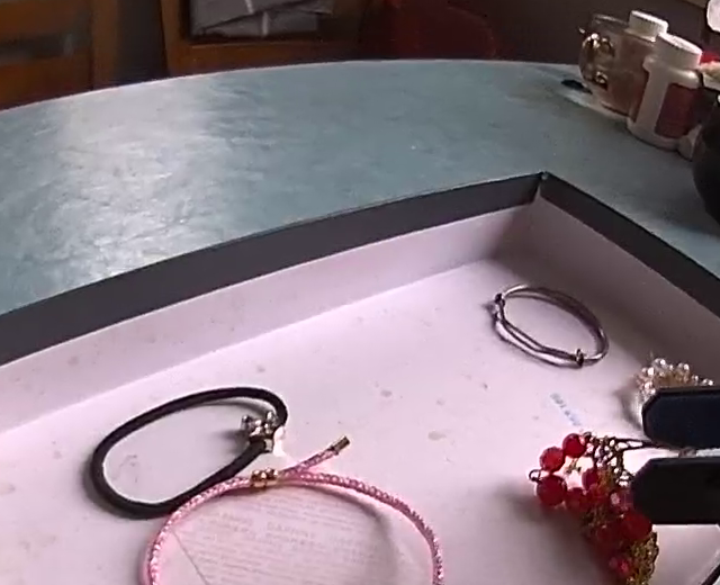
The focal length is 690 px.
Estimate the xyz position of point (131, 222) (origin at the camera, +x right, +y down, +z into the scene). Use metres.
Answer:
(-0.107, -0.036, 0.318)

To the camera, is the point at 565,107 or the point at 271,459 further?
the point at 565,107

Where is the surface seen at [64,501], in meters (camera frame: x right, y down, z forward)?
(-0.081, 0.056, 0.172)

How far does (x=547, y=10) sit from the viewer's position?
1.201m

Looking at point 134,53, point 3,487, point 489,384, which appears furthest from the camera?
point 134,53

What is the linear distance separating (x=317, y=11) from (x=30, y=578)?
1.142 metres

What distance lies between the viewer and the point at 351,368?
0.237 m

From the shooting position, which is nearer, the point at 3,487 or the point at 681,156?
the point at 3,487

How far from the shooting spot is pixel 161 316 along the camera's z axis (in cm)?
21.6

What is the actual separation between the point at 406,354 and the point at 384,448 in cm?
4.9

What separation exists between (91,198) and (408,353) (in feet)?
0.626

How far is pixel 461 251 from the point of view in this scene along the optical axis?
11.99 inches

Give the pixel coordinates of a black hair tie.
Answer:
(183, 449)

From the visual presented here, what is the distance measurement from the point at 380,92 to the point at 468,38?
0.721 metres

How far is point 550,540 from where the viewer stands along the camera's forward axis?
0.603 ft

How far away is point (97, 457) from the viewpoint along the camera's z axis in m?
0.185

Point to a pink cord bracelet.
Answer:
[296,556]

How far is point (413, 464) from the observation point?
202 mm

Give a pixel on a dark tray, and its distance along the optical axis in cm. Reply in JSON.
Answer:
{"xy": [212, 280], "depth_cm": 22.3}

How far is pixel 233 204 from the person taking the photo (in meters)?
0.343
